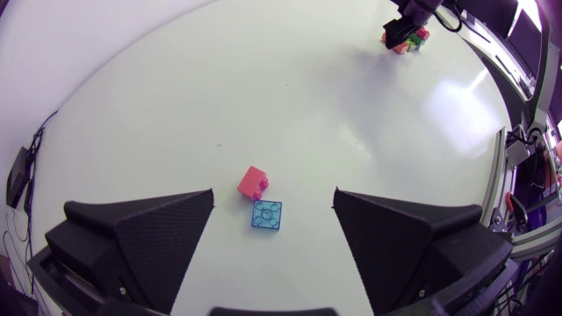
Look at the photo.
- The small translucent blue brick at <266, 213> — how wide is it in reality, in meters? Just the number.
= 0.030
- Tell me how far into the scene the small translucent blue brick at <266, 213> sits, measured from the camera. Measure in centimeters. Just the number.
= 20.8
